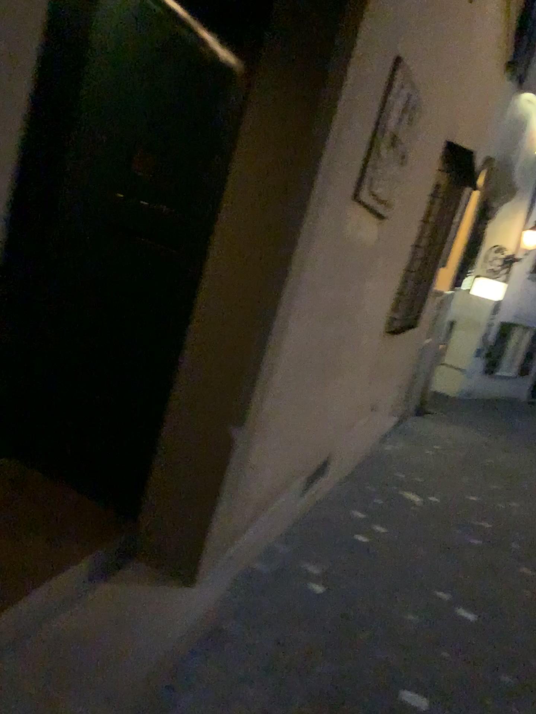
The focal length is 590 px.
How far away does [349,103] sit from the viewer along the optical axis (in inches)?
85.7

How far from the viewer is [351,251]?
3.05 meters

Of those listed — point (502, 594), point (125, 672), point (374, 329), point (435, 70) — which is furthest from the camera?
point (374, 329)

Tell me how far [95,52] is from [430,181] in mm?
3250

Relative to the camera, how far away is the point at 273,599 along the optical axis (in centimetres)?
272

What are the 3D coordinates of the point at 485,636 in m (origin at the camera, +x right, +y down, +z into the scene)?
(1.19, 1.56, 3.23)

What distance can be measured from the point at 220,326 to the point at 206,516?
0.74 meters

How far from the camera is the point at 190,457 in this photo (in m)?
2.18

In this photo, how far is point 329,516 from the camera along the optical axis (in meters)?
4.25

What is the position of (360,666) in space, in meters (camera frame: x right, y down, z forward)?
(0.38, 1.31, 2.45)

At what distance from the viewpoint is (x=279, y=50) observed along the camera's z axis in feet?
6.33

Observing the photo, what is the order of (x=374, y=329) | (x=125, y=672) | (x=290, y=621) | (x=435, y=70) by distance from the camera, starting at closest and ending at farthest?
(x=125, y=672), (x=290, y=621), (x=435, y=70), (x=374, y=329)

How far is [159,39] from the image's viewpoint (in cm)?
206

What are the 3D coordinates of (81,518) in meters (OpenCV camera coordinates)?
(-0.70, 0.64, 2.23)

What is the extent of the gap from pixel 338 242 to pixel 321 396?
1251 mm

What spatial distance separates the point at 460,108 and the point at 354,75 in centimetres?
279

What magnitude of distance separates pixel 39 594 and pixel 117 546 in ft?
1.24

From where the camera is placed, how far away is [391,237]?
4055 mm

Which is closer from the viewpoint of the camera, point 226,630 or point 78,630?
point 78,630

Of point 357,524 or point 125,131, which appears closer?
point 125,131

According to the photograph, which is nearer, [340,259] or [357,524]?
[340,259]

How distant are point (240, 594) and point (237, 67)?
215 centimetres

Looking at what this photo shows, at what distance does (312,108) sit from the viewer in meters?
1.92
